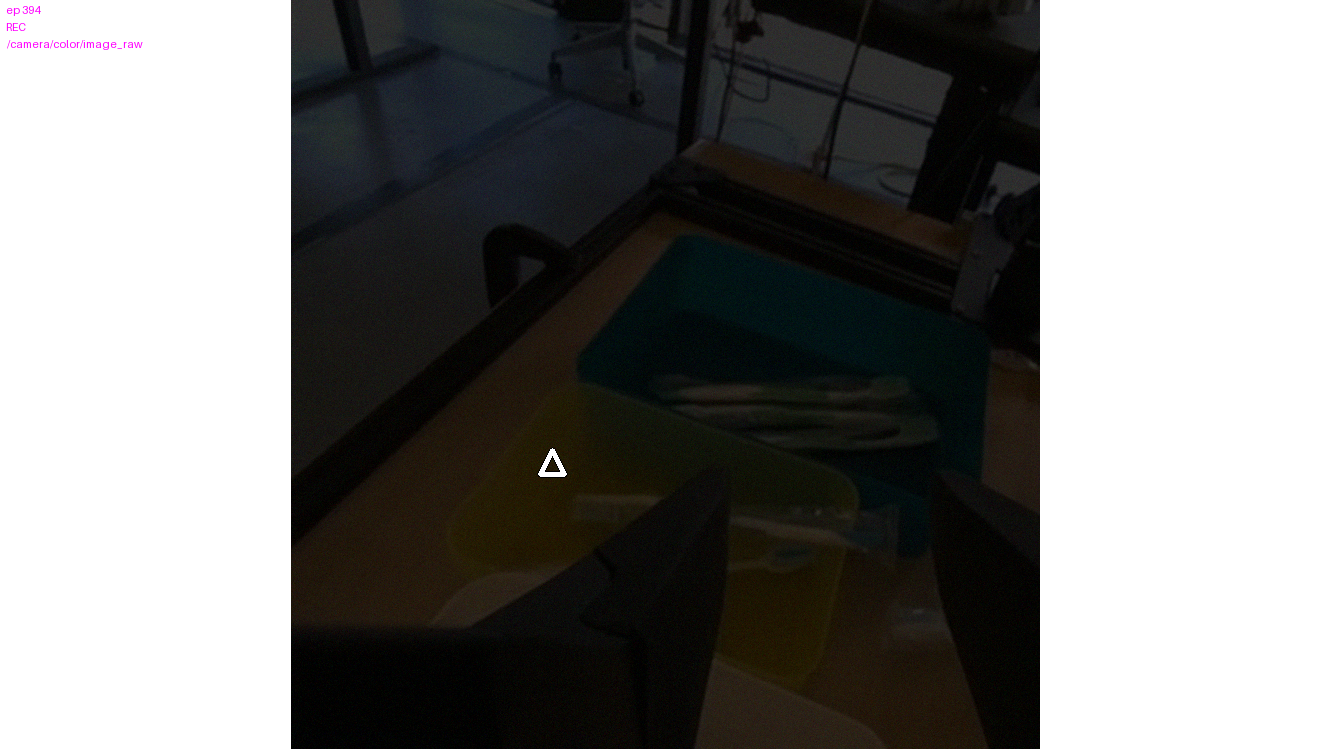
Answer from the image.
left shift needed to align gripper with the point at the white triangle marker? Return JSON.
{"result": true}
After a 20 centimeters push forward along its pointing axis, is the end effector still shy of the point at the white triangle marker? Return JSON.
{"result": true}
